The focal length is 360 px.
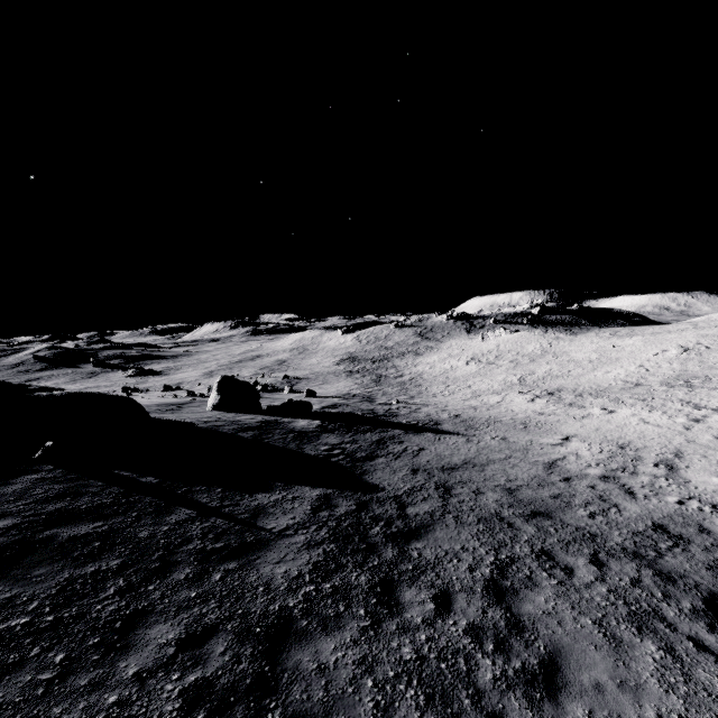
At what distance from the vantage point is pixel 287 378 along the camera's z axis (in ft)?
222

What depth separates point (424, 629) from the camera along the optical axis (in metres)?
5.86

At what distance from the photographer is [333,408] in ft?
95.3

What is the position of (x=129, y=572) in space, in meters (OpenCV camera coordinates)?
(-4.11, 3.83, 6.43)

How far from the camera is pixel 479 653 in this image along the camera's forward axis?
5.48m

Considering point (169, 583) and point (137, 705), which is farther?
point (169, 583)

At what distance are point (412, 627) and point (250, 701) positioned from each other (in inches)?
105

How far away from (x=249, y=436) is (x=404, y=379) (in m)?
43.6

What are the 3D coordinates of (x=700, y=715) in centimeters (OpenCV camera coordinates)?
(447, 466, 470)

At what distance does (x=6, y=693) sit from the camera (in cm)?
409

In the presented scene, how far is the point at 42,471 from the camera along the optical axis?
10.1 metres

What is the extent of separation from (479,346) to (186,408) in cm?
6476

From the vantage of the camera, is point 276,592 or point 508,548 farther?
point 508,548

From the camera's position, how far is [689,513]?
10.6 meters

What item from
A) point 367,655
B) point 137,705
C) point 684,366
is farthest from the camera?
point 684,366

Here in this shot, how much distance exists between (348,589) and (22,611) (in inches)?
196

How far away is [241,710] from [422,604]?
3.38 metres

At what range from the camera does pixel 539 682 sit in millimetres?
5066

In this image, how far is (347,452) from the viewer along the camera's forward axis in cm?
1571

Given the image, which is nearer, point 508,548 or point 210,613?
point 210,613

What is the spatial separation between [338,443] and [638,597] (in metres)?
12.0

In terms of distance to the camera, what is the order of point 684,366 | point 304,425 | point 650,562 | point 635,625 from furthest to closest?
point 684,366 > point 304,425 > point 650,562 > point 635,625

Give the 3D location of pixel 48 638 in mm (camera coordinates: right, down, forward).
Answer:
(-4209, 3798, 4871)
